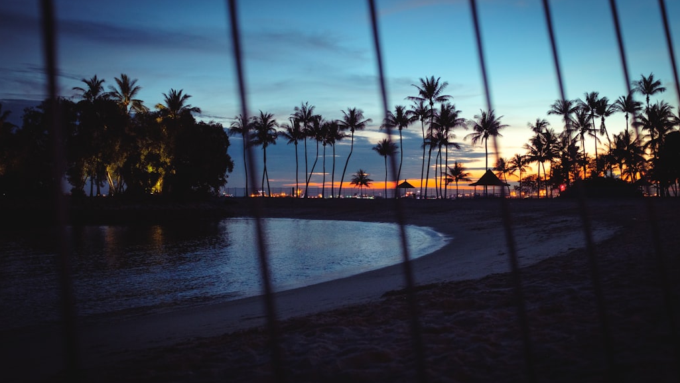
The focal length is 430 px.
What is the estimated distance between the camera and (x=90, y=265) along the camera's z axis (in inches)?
517

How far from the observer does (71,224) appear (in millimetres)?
34840

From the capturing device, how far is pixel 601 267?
5878 mm

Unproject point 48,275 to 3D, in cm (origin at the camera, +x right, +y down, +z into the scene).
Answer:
(-743, 215, 1110)

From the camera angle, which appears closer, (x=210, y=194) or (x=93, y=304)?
(x=93, y=304)

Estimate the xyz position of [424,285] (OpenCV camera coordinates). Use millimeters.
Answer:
(1277, 1426, 6513)

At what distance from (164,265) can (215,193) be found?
38.6 metres

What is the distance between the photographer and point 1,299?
27.6 feet

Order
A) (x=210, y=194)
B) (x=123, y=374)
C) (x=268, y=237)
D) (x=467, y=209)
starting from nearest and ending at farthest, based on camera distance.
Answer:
1. (x=123, y=374)
2. (x=268, y=237)
3. (x=467, y=209)
4. (x=210, y=194)

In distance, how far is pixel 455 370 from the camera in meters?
2.91

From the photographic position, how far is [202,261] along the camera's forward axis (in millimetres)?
13504

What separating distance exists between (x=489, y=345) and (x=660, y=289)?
235 centimetres

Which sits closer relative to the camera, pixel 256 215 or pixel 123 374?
pixel 256 215

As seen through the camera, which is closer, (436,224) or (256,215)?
(256,215)

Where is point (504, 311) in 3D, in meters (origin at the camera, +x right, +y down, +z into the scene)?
(1.64, 1.20, 4.29)

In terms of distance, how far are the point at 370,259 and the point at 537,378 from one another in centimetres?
1028

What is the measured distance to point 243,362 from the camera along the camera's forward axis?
3.48 meters

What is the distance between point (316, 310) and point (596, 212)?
56.1 ft

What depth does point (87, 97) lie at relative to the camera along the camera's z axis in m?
34.2

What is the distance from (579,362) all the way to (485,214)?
23910 mm

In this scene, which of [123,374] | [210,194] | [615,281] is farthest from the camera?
[210,194]

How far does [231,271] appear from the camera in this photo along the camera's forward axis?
11.4m

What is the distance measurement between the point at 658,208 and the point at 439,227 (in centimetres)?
998
